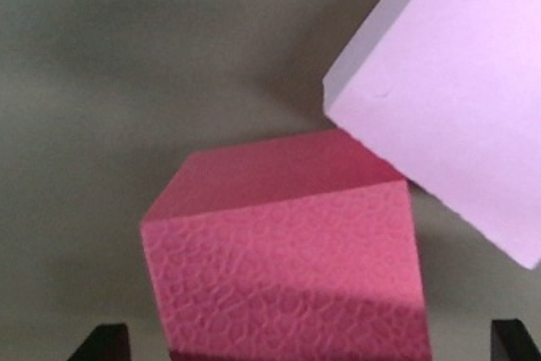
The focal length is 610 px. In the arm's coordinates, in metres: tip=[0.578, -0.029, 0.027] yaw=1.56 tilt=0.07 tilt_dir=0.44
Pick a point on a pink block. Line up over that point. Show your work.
Pink block: at (516, 60)
Where the gripper would land: (312, 330)
Offset right in the image ~ 0.044 m
Offset up in the image ~ 0.074 m
Image right, in the arm's axes = (cos(yaw), sin(yaw)) = (cos(1.56), sin(1.56)) = (0.011, 1.000)
Image up, in the arm's axes = (-sin(yaw), cos(yaw)) = (-1.000, 0.011)
Move = offset right * image right + offset up * image up = 0.044 * (0.011, 1.000) + 0.074 * (-1.000, 0.011) = (-0.074, 0.045) m
New position = tip + move = (0.578, -0.029) + (-0.074, 0.045) = (0.504, 0.016) m
Length of the move = sqrt((-0.074)**2 + 0.045**2) = 0.087 m
Lined up to begin with (within 0.02 m)? 0.087 >= 0.02, so no
